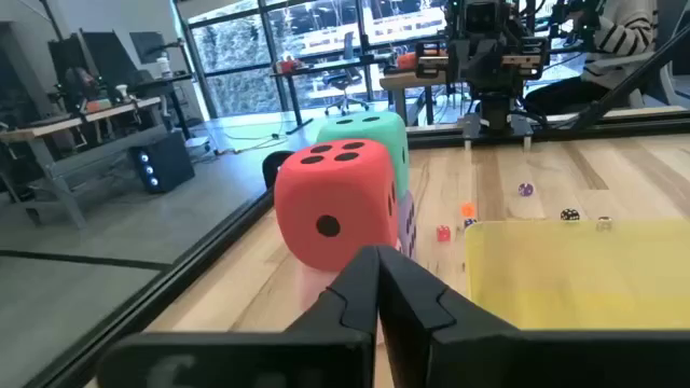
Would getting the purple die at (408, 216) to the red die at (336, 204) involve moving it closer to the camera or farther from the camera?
Closer

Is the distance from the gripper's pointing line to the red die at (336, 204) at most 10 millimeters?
No

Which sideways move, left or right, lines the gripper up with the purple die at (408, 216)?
Right

